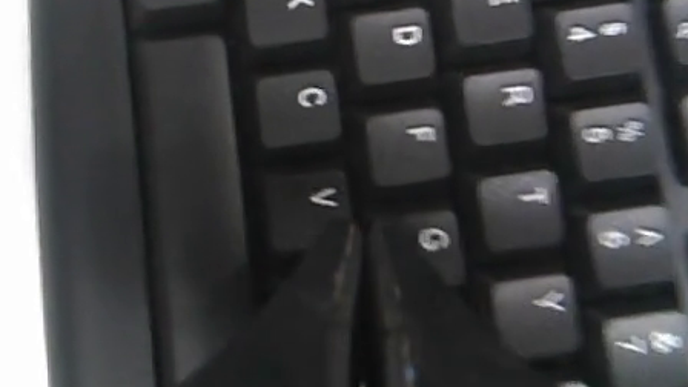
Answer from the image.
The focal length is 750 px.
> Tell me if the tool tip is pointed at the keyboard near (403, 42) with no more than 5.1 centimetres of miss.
Yes.
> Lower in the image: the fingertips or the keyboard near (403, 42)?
The fingertips.
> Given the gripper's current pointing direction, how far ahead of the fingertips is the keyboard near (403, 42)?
3.4 centimetres.
